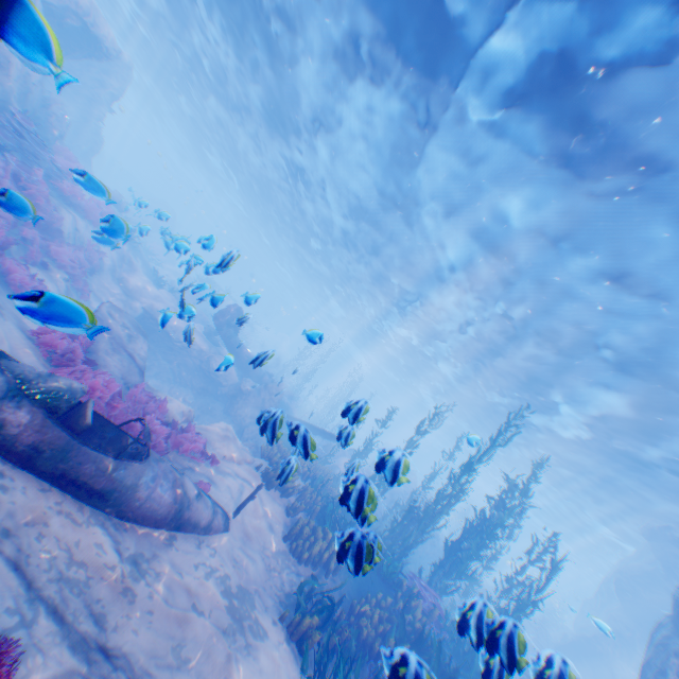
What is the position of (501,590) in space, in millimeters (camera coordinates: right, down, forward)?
(5842, 9059, 12258)

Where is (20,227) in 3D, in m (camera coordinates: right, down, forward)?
(-10.19, -3.58, 10.85)

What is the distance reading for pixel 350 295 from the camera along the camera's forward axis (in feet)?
119

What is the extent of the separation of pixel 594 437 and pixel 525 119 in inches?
695

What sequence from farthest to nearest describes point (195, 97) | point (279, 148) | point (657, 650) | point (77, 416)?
point (195, 97), point (279, 148), point (657, 650), point (77, 416)

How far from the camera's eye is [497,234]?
13.3 meters

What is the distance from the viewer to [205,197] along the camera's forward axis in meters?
64.0

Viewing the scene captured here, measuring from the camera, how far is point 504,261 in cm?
1409

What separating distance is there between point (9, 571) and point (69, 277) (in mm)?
12235

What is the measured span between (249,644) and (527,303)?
49.3 feet

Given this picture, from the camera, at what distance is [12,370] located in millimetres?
4137

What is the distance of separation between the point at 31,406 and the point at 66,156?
18.9 m

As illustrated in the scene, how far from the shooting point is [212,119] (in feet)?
93.9

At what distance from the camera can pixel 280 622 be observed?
6.88m

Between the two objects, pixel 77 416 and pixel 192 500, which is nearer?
pixel 77 416

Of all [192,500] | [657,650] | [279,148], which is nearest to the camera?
[192,500]

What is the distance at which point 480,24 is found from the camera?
8453 mm

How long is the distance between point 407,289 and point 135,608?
71.2ft

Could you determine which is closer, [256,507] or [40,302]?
[40,302]

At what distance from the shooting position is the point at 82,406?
500cm

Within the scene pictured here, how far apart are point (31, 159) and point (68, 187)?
1404 millimetres

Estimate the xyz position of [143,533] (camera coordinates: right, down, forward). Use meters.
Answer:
(-3.26, 3.23, 5.66)

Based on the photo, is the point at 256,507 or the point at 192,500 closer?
the point at 192,500
